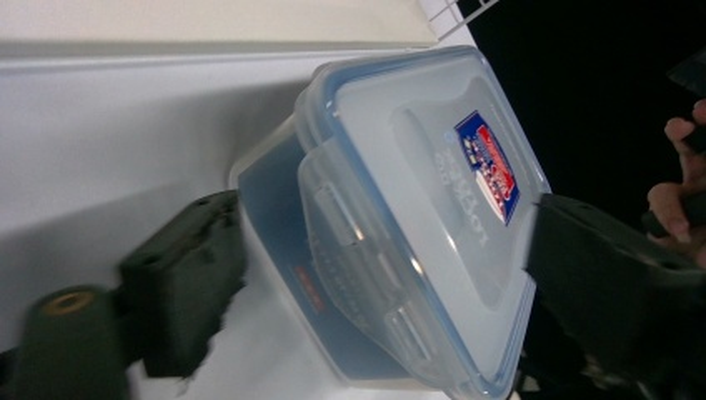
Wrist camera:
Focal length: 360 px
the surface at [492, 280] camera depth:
14.0 centimetres.
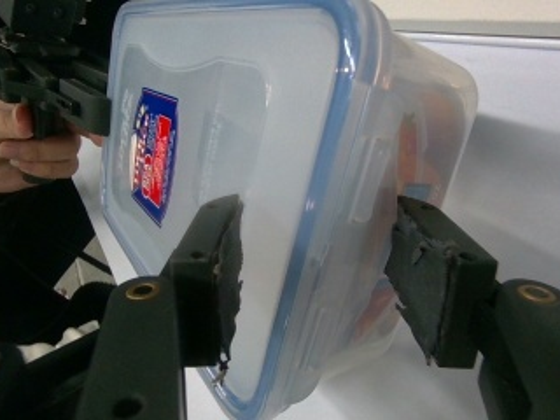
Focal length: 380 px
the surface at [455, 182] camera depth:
16.6 centimetres.
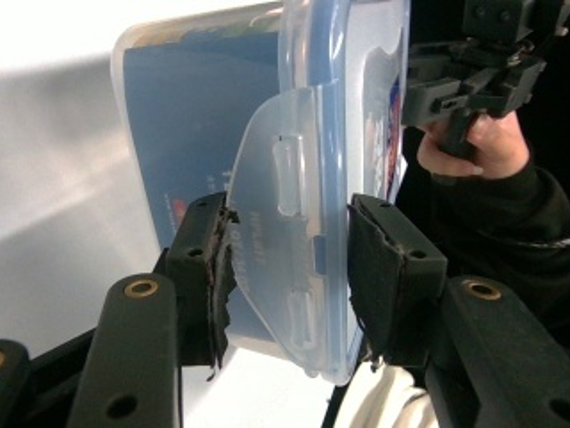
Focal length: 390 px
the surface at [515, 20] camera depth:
26.8 centimetres.
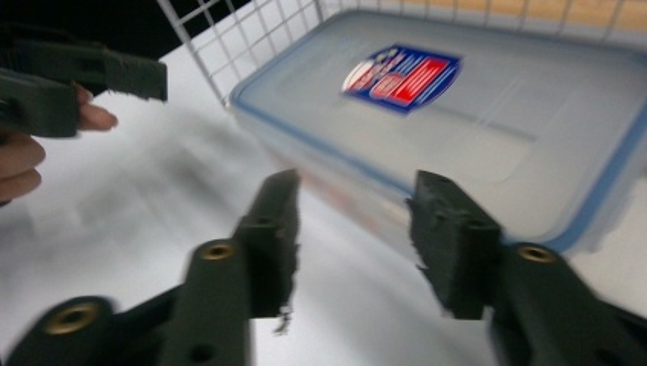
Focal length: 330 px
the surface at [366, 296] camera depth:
18.8 centimetres.
